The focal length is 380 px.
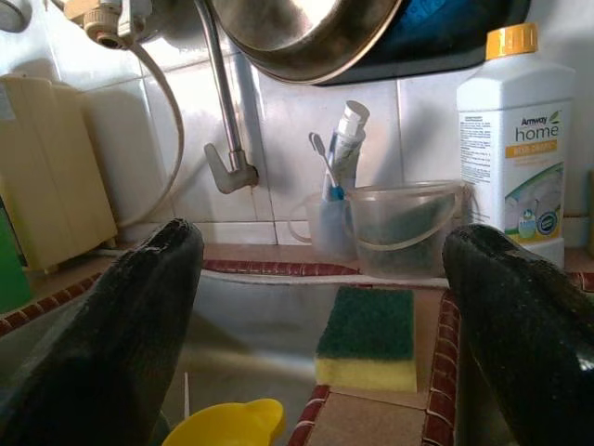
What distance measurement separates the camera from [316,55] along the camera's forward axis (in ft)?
1.281

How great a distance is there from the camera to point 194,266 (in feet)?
0.296

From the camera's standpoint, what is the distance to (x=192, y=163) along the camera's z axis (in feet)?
1.905

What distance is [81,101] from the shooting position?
606 mm

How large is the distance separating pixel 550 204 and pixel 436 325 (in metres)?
0.151

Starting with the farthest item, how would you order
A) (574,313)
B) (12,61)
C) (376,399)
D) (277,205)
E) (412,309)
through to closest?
(12,61) > (277,205) > (412,309) > (376,399) > (574,313)

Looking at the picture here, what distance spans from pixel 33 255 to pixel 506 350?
60.6cm

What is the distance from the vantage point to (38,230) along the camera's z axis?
0.527 metres

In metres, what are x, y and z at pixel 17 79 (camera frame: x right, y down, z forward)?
(-0.388, -0.194, 0.514)

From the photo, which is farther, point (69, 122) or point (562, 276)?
point (69, 122)

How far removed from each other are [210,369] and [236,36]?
17.21 inches

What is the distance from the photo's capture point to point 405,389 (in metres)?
0.240

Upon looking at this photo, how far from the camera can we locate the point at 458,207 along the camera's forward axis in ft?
1.177

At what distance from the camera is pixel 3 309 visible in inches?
18.00

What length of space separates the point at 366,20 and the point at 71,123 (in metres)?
0.479

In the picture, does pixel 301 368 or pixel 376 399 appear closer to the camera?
pixel 376 399

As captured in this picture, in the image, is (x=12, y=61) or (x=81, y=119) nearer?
(x=81, y=119)

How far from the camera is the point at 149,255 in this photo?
2.88 inches

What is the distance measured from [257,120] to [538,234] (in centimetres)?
35.8

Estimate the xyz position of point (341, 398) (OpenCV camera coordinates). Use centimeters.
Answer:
(2.9, 11.8, 24.7)

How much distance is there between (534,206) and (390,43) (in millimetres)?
207

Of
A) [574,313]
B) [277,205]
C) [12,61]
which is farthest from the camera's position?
[12,61]

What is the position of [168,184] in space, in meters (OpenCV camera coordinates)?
(-0.202, -0.055, 0.583)
